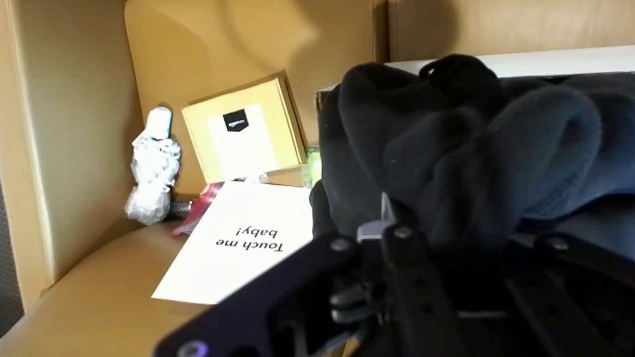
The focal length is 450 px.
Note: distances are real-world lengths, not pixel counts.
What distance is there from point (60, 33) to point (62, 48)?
0.03 meters

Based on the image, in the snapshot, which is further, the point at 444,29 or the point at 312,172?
the point at 312,172

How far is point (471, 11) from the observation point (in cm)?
72.5

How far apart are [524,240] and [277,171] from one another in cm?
79.6

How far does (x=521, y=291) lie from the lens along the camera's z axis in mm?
94

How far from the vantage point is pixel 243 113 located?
87.3 cm

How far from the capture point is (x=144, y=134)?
0.97 meters

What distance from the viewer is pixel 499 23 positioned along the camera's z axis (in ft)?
2.33

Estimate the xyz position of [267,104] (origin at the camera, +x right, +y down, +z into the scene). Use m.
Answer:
(-0.093, -0.139, 0.847)

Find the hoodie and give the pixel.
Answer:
[497, 151]

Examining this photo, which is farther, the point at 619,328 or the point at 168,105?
the point at 168,105

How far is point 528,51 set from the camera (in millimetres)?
703

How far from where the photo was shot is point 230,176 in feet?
3.04

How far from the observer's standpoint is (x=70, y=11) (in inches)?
34.21

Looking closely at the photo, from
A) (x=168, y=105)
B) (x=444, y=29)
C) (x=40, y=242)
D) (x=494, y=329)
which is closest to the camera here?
(x=494, y=329)

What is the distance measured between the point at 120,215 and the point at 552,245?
983mm

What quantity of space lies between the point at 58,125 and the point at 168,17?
300 millimetres

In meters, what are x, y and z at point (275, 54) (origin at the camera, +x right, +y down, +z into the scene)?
(-0.078, -0.234, 0.858)
